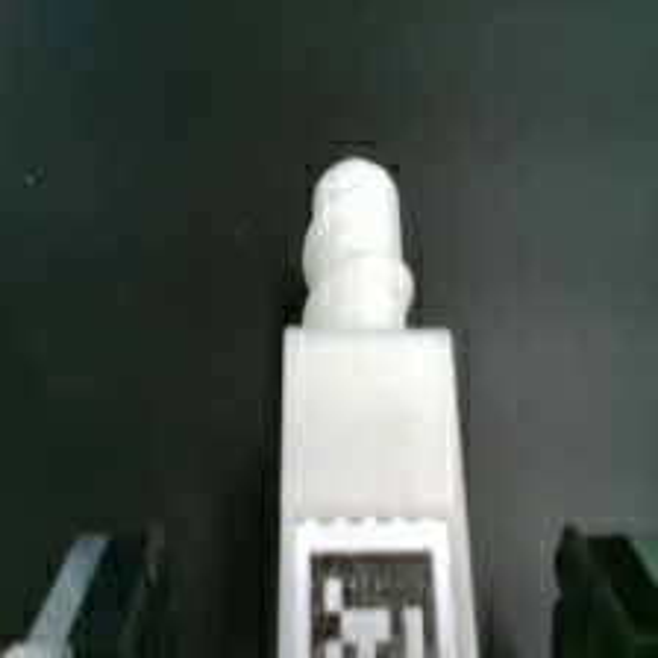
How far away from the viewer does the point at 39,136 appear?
0.13 meters

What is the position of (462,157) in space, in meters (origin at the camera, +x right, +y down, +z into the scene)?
(0.037, -0.027, 0.133)

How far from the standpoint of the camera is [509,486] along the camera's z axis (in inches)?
4.29

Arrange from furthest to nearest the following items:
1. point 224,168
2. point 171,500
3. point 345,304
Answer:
point 224,168
point 171,500
point 345,304

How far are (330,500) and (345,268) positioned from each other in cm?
2.5

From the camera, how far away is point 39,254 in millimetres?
118

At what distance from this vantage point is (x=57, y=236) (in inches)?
4.73

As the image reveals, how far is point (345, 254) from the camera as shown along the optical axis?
0.09 m

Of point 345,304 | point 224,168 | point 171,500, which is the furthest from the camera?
point 224,168

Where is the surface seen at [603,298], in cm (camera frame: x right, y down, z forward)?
(7.1, -0.4, 12.3)

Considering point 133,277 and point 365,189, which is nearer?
point 365,189

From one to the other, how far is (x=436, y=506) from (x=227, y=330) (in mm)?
61

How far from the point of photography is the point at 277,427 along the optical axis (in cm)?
11.0

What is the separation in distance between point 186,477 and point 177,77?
0.07 metres

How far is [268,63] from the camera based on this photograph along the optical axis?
0.455ft

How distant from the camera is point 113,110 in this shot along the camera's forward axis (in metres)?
0.13

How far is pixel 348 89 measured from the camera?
138 millimetres

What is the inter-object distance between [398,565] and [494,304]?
6.2cm

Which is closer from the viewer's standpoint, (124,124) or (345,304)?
(345,304)

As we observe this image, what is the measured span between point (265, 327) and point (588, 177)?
0.10 meters

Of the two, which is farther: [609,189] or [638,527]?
[609,189]

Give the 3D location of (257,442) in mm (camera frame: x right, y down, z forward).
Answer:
(-18, 16, 109)

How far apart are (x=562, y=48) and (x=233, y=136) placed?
4.05 inches
